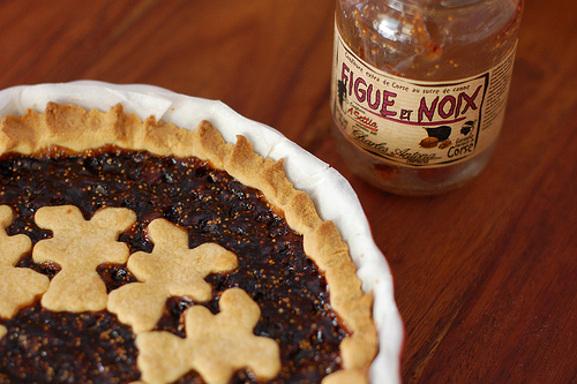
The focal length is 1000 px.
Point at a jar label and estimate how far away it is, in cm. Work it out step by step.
Pixel: (417, 111)
Opposite edges: (331, 102), (502, 120)
Size in the image = √((502 − 331)² + (120 − 102)²) = 172 px
Actual size ≈ 7.6 cm
Depth = focal length × actual size / size in the image = 1000 × 7.6 / 172 = 44.2 cm
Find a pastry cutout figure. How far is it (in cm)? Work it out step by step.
Pixel: (167, 275)
Opposite edges: (113, 313), (215, 243)
Size in the image = √((215 − 113)² + (313 − 243)²) = 124 px
Actual size ≈ 5.1 cm
Depth = focal length × actual size / size in the image = 1000 × 5.1 / 124 = 41.1 cm
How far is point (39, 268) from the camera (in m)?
0.415
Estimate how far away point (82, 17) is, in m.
0.566
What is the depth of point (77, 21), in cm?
56.4
